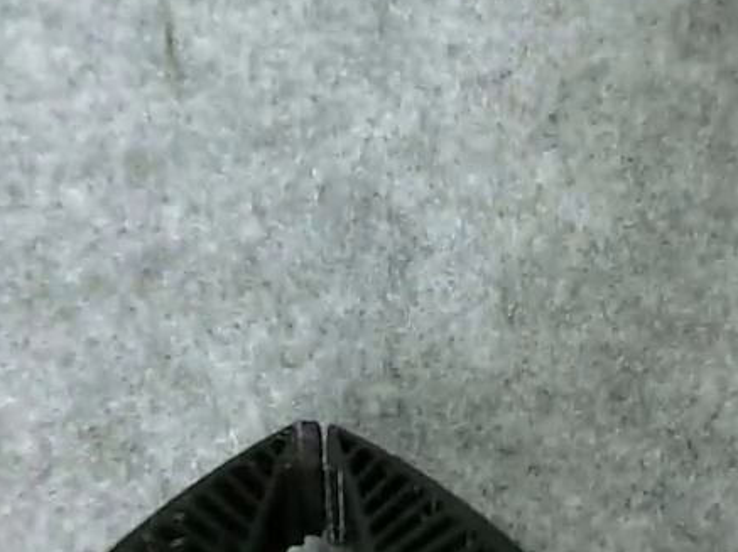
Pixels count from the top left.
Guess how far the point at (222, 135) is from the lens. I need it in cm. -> 14.9 centimetres.
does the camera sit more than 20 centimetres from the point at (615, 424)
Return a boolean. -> False
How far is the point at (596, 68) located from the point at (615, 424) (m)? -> 0.066 metres.
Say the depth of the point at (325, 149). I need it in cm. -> 14.8 centimetres.
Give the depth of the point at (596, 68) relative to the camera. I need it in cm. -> 14.8 centimetres.
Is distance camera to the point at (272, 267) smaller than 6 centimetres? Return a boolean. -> False
